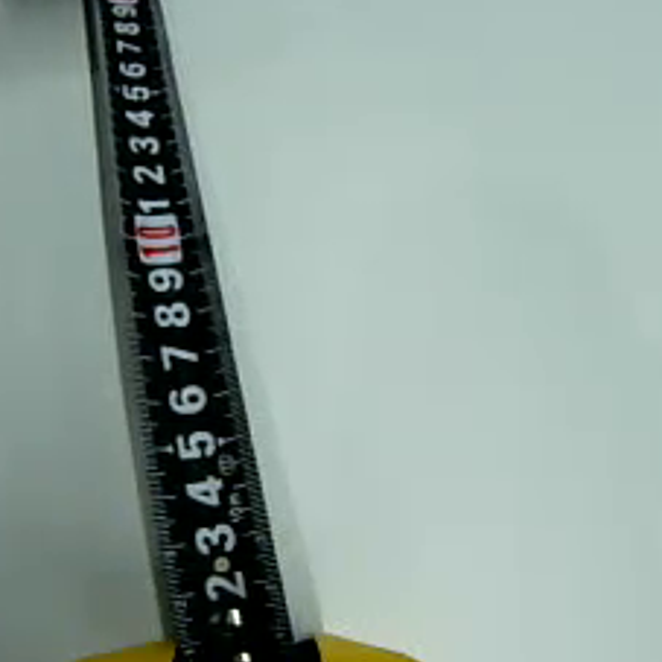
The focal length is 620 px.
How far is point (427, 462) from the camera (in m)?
0.137
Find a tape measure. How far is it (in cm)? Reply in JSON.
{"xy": [202, 497], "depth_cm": 11.7}
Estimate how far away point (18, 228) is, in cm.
16.1
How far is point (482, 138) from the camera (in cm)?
16.5
